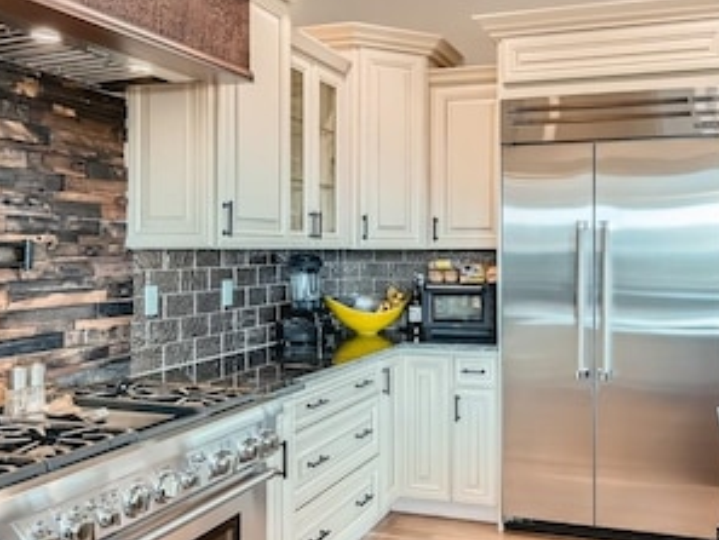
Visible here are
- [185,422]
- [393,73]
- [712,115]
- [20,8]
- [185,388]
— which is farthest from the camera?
[393,73]

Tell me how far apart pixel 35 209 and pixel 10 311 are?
33 cm

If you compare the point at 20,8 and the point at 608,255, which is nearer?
the point at 20,8

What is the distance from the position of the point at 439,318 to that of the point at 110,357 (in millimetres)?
1865

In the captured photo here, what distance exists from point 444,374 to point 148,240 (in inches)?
67.5

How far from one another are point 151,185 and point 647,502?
2.62m

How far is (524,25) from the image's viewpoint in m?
3.68

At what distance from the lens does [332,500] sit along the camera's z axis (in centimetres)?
333

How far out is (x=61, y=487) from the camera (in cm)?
184

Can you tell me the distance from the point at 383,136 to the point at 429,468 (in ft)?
5.78

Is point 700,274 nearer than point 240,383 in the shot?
No

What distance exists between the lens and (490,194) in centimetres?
407

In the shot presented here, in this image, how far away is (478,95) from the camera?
4.08 metres

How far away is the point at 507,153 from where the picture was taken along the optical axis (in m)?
3.78

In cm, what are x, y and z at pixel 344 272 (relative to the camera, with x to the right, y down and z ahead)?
(-7, 1, 455)

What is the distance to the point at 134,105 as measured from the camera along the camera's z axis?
291 centimetres

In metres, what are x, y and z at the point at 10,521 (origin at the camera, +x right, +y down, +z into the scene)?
(-0.72, 0.52, 1.70)

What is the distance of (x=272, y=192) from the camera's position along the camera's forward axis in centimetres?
322

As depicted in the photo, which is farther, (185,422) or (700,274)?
(700,274)

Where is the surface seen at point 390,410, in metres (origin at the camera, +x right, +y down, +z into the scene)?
(0.17, 0.71, 3.93)

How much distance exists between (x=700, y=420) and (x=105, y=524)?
2662mm

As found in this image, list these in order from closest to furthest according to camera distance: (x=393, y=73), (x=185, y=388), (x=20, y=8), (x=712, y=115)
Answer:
(x=20, y=8)
(x=185, y=388)
(x=712, y=115)
(x=393, y=73)

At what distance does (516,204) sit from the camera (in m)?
3.75
